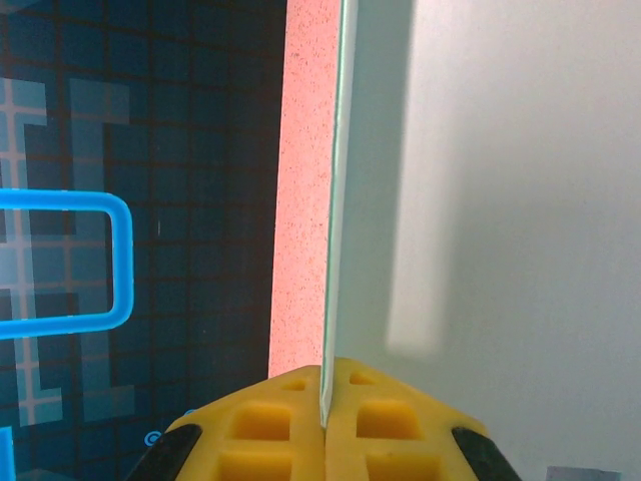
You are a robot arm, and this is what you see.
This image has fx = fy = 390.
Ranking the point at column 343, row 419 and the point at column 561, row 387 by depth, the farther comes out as the point at column 561, row 387.
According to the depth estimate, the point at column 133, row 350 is 38.8cm from the camera.
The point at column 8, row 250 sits 33.1cm from the camera.
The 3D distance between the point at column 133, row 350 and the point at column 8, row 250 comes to 14.2cm.
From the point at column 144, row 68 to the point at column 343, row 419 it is 37.0cm.
